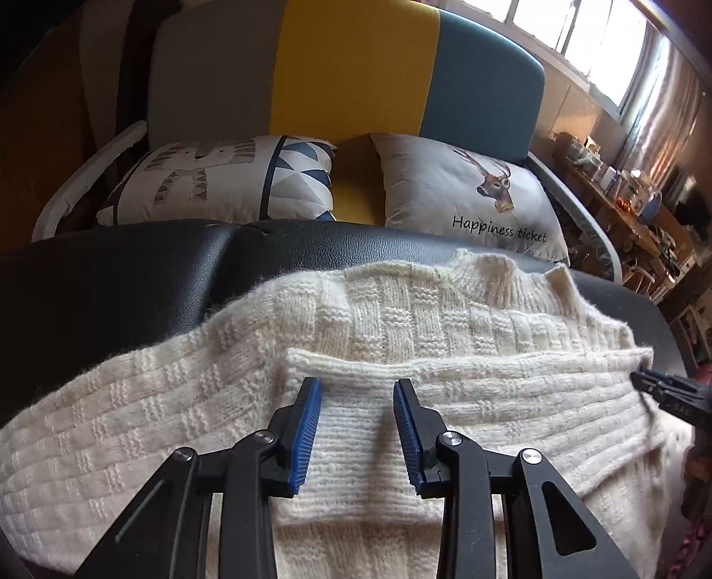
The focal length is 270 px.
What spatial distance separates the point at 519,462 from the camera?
6.3 cm

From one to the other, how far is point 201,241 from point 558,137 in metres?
1.372

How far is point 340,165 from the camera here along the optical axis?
2.087 feet

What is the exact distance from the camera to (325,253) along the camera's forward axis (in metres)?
0.210

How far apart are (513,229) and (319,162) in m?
0.446

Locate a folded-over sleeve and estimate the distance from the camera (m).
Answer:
[490, 392], 0.150 m

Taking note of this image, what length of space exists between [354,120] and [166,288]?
24.00 inches

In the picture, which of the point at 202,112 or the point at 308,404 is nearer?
the point at 308,404

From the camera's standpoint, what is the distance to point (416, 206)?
487 mm

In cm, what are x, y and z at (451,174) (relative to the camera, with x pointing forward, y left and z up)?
(50.0, -20.2, 28.6)

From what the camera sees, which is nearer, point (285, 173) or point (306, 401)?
point (306, 401)

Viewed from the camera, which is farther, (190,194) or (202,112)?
(202,112)

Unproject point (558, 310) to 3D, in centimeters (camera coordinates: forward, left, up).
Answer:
(20.0, -18.5, 0.1)

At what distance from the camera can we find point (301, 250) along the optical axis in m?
0.208

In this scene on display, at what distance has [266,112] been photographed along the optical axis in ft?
1.677

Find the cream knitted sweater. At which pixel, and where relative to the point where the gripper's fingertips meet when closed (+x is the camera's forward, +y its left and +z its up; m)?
(401, 321), offset (0.035, -0.028, 0.029)

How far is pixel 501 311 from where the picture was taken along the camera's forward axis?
0.184 meters

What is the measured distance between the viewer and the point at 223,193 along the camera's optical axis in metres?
0.395

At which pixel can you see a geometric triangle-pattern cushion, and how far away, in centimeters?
(223, 178), 39.9 centimeters

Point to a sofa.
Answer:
(356, 67)

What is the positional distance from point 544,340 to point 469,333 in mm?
76
